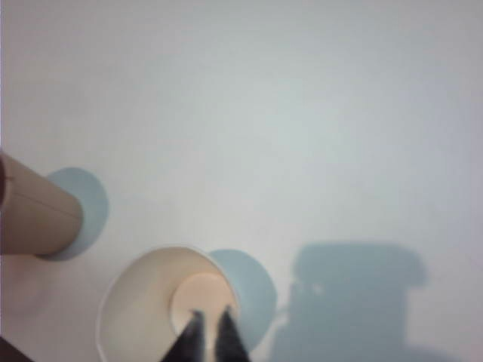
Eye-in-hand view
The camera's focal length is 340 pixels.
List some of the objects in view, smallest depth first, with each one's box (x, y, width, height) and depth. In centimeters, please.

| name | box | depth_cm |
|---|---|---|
| white paper cup | [96, 246, 143, 116] | 21.3 |
| brown paper cup | [0, 152, 82, 103] | 23.0 |

